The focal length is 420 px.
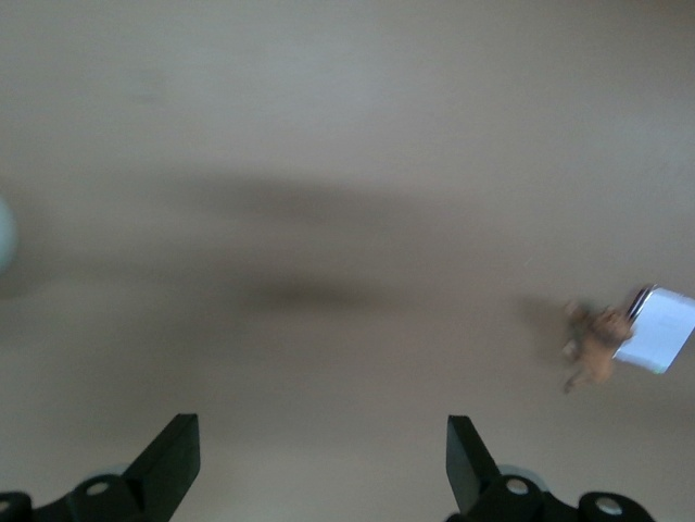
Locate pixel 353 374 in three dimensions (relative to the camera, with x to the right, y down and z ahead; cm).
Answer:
(0.3, 11.8, 45.6)

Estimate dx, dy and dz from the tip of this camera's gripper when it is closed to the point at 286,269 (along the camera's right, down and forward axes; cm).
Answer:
(-5.3, -5.9, 24.6)

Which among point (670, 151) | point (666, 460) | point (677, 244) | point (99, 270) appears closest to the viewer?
point (99, 270)

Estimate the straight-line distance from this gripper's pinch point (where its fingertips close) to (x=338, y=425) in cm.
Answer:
33.1

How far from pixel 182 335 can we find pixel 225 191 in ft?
0.496

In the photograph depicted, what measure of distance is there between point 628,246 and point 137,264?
1.639ft

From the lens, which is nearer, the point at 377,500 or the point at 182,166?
the point at 182,166

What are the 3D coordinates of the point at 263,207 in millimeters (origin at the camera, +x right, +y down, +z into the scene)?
(-81, -54, 389)

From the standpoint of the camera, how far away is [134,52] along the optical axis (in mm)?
338

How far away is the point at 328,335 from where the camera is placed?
1.436 ft

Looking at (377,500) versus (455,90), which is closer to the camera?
(455,90)

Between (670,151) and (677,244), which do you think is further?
(677,244)

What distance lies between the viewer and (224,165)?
37.3 cm

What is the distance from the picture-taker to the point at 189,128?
36.1 cm

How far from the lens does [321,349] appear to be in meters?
0.442

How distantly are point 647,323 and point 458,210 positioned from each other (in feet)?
0.877

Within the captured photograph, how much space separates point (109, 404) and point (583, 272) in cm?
51.9

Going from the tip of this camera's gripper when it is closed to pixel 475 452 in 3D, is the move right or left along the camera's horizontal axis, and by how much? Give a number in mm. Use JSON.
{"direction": "right", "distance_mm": 47}

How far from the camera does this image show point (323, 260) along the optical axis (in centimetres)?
41.2

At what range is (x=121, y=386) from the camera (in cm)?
42.8

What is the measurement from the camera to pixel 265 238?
398 millimetres

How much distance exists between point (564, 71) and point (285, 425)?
453 millimetres

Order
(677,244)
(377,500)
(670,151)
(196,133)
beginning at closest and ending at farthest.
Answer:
1. (196,133)
2. (670,151)
3. (677,244)
4. (377,500)

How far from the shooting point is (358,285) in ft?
1.392

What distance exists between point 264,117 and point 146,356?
26.1 centimetres

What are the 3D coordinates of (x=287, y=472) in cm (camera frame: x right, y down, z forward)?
(-7.4, 24.0, 48.6)

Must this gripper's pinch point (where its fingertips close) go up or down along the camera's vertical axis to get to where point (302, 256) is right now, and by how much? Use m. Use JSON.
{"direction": "up", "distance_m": 0.072}
